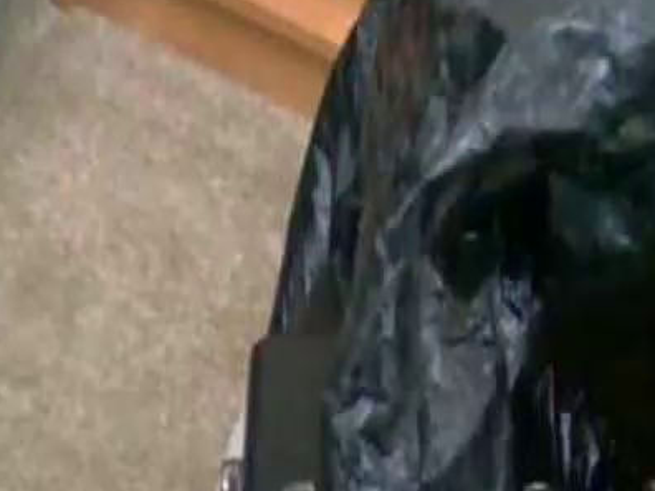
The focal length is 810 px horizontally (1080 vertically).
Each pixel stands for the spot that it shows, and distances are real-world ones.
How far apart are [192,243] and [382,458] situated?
48.7 cm

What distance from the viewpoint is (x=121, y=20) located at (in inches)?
26.47

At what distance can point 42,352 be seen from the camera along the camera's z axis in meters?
0.485

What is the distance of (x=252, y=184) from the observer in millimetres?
619

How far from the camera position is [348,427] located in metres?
0.094

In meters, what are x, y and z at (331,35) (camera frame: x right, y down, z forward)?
(0.003, -0.121, 0.640)

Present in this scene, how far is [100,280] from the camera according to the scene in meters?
0.528

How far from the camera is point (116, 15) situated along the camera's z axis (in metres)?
0.671

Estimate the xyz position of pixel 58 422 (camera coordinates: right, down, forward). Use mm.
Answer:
(-156, 77, 463)

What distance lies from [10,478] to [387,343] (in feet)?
1.298

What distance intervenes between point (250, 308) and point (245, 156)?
118 mm

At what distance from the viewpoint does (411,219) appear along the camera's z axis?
0.312 ft

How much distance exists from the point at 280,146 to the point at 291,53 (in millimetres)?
56

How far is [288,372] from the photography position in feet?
0.412

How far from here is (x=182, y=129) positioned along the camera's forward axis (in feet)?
2.064

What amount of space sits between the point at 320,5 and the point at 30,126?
0.234 metres

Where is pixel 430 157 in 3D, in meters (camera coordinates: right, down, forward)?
(0.012, -0.007, 0.095)
